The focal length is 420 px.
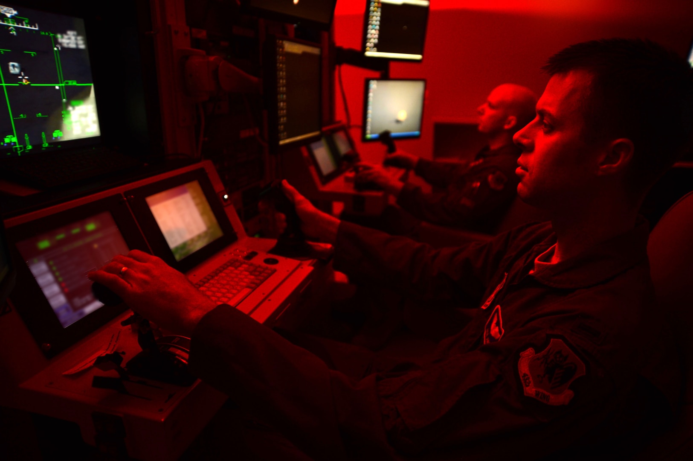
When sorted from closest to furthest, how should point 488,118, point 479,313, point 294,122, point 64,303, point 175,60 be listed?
1. point 64,303
2. point 479,313
3. point 175,60
4. point 294,122
5. point 488,118

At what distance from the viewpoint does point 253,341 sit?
2.35 feet

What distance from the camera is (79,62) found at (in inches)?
45.5

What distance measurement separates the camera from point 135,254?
0.80 m

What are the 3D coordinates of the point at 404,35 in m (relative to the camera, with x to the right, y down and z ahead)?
(0.38, -1.27, 2.73)

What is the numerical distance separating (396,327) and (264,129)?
0.99 m

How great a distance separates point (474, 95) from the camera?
3732mm

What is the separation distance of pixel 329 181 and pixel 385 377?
1611mm

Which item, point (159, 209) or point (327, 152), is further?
point (327, 152)

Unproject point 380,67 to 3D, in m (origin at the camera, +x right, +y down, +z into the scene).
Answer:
(0.22, -1.07, 2.77)

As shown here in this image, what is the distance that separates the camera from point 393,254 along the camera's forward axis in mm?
1260

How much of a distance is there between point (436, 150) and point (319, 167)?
1.84 metres

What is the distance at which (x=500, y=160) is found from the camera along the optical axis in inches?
80.7

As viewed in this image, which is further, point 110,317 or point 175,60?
point 175,60

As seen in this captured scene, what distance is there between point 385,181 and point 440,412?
1.66m

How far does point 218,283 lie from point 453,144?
122 inches

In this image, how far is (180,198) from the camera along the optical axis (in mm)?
1177

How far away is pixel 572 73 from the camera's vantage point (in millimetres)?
832

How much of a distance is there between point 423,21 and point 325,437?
9.11 ft

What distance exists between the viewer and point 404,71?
3.90 metres

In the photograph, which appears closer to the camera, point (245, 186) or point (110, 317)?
point (110, 317)

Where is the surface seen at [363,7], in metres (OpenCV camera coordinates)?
(0.16, -2.04, 3.86)

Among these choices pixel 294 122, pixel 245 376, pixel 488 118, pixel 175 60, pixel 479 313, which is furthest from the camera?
pixel 488 118
